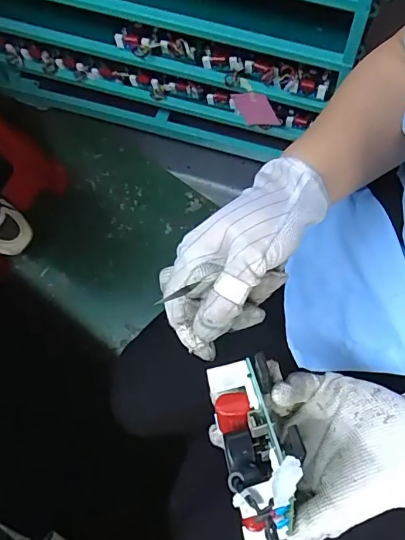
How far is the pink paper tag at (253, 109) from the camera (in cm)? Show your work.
Edge pixels: (231, 95), (280, 124)
Real size ≈ 11.5 cm
Size in the image = √((280 − 231)² + (124 − 95)²) = 57 px
Focal length ≈ 450 px
Distance = focal length × real size ÷ size in the image = 450 × 11.5 ÷ 57 = 90.8 cm
